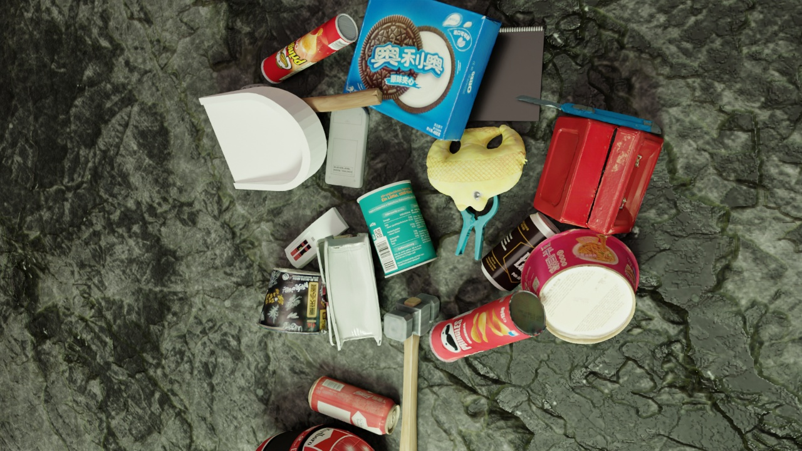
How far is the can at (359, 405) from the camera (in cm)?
108.3
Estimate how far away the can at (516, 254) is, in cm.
93.2
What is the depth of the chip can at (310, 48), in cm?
103.3
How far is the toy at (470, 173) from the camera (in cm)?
94.7
